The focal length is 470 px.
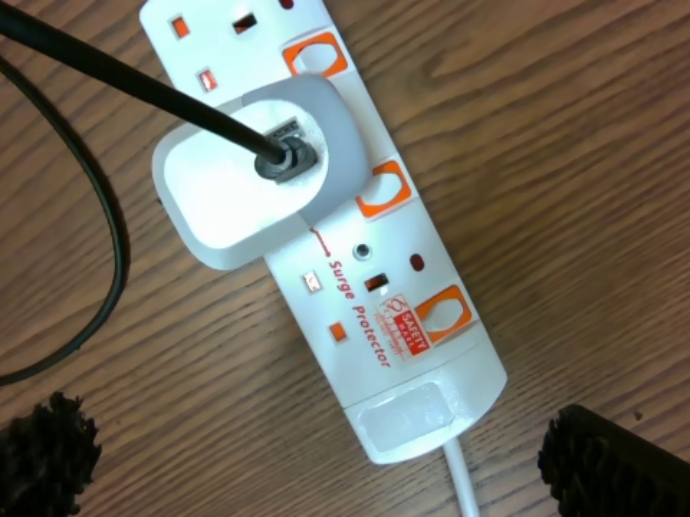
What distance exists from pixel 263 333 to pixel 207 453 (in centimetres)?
6.6

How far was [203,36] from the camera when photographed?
17.1 centimetres

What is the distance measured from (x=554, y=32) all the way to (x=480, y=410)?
0.506ft

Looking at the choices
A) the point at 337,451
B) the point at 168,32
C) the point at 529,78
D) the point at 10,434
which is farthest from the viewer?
the point at 337,451

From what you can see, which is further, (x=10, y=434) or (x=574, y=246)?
(x=574, y=246)

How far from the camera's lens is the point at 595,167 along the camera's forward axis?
195mm

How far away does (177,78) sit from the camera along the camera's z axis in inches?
6.80

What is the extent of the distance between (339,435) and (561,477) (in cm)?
13.7

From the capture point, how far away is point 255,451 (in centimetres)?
21.8

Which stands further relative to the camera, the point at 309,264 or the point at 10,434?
the point at 309,264

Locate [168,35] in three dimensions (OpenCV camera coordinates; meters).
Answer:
(-0.066, -0.084, 0.171)

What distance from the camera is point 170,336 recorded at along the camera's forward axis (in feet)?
0.698

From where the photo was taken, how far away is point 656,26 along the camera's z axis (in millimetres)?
188

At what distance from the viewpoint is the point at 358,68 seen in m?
0.195

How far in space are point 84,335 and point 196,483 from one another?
0.089m

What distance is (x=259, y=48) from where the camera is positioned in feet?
0.563

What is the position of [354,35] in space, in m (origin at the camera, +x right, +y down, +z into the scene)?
(0.004, -0.093, 0.193)

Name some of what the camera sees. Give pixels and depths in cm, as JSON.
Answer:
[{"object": "socket", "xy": [377, 289], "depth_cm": 17.8}]
